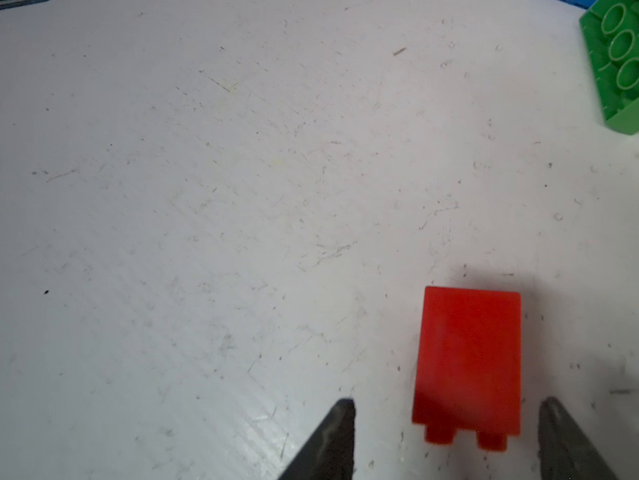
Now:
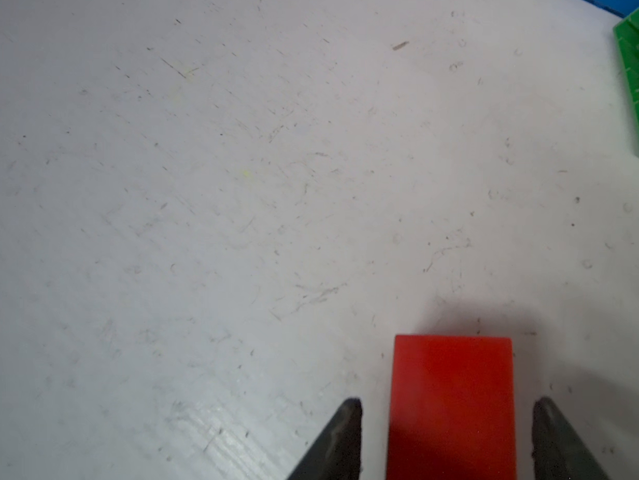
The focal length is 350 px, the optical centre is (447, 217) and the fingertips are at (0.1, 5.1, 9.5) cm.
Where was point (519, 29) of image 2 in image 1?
[500, 28]
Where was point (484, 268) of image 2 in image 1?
[470, 224]
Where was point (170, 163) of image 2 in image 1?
[219, 157]
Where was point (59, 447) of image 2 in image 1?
[142, 369]
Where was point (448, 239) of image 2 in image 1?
[439, 203]
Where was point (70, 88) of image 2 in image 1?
[142, 106]
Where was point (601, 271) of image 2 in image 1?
[570, 222]
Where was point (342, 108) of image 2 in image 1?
[352, 105]
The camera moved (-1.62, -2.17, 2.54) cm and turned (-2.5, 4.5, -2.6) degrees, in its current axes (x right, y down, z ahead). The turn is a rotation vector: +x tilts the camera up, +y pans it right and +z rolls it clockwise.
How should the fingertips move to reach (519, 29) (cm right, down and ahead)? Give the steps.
In image 1: (500, 28)
Lens distortion: small
With the camera's turn undone = (500, 28) rotated by (2.5, -4.5, 2.6) degrees = (482, 12)
Parallax in x = 482 - 519 = -37 px
Pixels from centre = 482 - 447 = 35 px
Depth = (focal length * move right - pixels from centre * move ahead) / parallax = (350 * (-1.62) - 35 * 2.54) / (-37) = (-567 - 88.9) / (-37) = -655.9 / (-37) = 17.7 cm
Right of the camera: about 3.7 cm
Down from the camera: about -8.9 cm
From the fingertips = (right, down, depth) - fingertips = (3.7, -8.9, 17.7) - (0.1, 5.1, 9.5) = (3.6, -14.0, 8.2) cm
Between the fingers? no
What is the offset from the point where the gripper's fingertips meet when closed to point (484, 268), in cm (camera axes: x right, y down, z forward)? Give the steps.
In image 1: (470, 224)
Lens distortion: small
With the camera's turn undone = (470, 224) rotated by (2.5, -4.5, 2.6) degrees = (442, 209)
Parallax in y = 209 - 268 = -59 px
Pixels from centre = 209 - 217 = -8 px
Depth = (focal length * move down - pixels from centre * move ahead) / parallax = (350 * (-2.17) - (-8) * 2.54) / (-59) = (-759.5 - (-20.32)) / (-59) = -739.18 / (-59) = 12.5 cm
Right of the camera = (x - centre x) * depth / focal length = (484 - 447) * 12.5 / 350 = 1.3 cm
Down from the camera = (y - centre y) * depth / focal length = (268 - 217) * 12.5 / 350 = 1.8 cm
From the fingertips = (right, down, depth) - fingertips = (1.3, 1.8, 12.5) - (0.1, 5.1, 9.5) = (1.2, -3.3, 3.0) cm
Between the fingers? no
